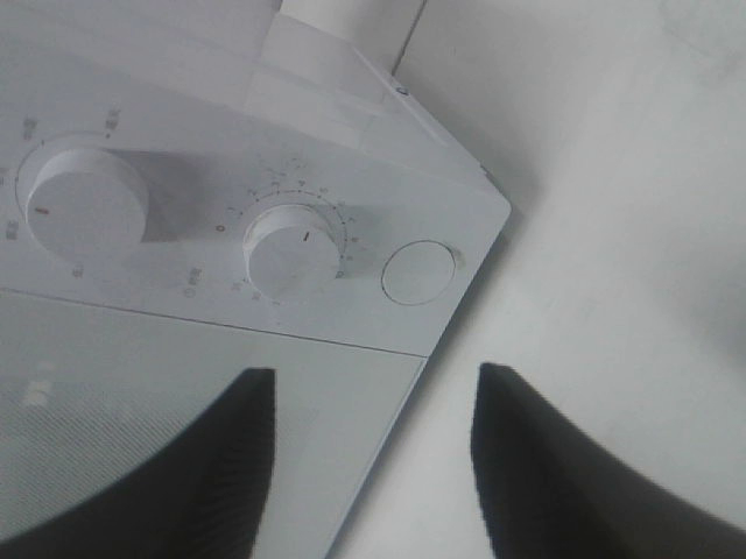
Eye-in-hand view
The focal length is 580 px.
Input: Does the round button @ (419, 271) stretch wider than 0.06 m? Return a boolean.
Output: false
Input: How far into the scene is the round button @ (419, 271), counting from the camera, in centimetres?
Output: roughly 26.3 cm
